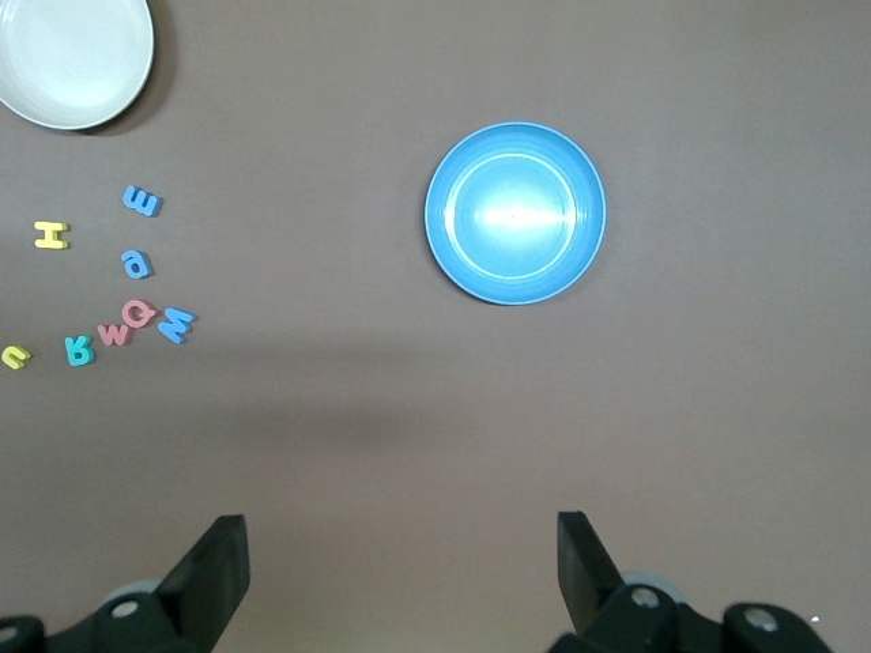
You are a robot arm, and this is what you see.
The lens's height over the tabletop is 609 millimeters.
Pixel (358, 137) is 0 millimeters above the tabletop.
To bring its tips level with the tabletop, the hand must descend 454 millimeters.
